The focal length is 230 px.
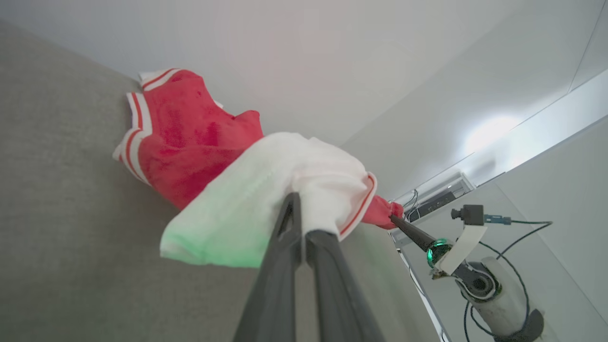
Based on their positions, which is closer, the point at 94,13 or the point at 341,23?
the point at 94,13

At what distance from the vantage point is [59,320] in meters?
0.115

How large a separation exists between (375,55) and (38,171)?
0.548 meters

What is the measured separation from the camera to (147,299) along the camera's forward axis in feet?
0.488

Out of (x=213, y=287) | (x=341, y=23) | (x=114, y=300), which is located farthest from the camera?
(x=341, y=23)

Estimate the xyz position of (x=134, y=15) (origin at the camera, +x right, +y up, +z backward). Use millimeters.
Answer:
(-239, 210, -324)

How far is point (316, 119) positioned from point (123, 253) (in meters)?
0.507

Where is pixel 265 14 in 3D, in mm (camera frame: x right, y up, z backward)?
(-60, 243, -380)

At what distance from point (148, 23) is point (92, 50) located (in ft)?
0.304

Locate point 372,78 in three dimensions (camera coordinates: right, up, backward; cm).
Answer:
(16.5, 20.2, -55.8)

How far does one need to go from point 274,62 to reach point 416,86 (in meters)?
0.394

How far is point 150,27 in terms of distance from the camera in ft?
1.121

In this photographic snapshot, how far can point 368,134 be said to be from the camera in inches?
28.27

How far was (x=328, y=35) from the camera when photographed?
1.453ft

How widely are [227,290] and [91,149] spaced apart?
0.515ft

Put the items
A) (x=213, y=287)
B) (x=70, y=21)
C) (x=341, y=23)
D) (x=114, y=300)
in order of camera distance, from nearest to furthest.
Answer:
(x=114, y=300)
(x=213, y=287)
(x=70, y=21)
(x=341, y=23)

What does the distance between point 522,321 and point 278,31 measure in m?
0.640

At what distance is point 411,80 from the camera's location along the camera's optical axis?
1.963 ft

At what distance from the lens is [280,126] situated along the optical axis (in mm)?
586

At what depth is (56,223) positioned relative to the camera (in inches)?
5.47

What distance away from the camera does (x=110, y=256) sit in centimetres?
14.9

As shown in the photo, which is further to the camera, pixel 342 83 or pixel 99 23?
pixel 342 83
